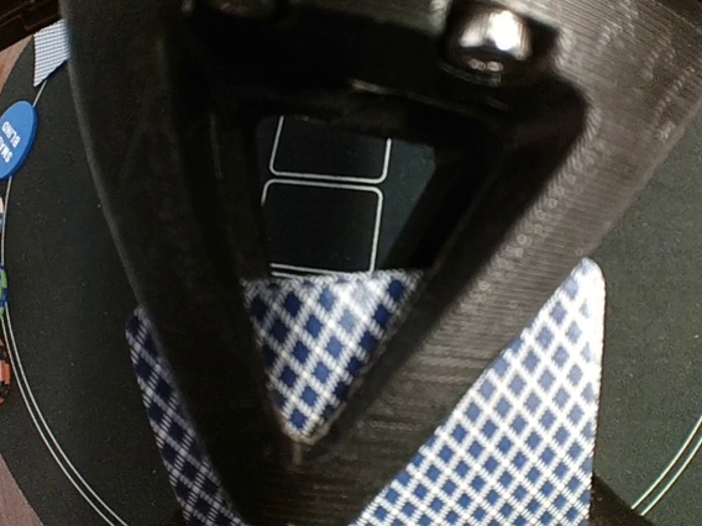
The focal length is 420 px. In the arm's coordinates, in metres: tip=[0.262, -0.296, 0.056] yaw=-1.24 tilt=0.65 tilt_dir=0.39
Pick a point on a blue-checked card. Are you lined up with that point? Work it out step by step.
Blue-checked card: at (515, 427)
Going straight down, the gripper lands at: (407, 457)
Gap right in the picture ≈ 0.018 m
Gap up in the picture ≈ 0.017 m
Picture right, in the arm's axes = (cos(yaw), sin(yaw)) = (cos(-1.24), sin(-1.24)) = (0.325, -0.946)
Picture up, in the arm's axes = (-sin(yaw), cos(yaw)) = (0.946, 0.325)
Move = gap right · picture right + gap up · picture up = 0.018 · (0.325, -0.946) + 0.017 · (0.946, 0.325) = (0.022, -0.012) m
New position = tip + move = (0.262, -0.296) + (0.022, -0.012) = (0.284, -0.308) m
Length of the move = √(0.022² + (-0.012)²) = 0.025 m
Lined up (within 0.02 m)? 0.025 ≥ 0.02, so no
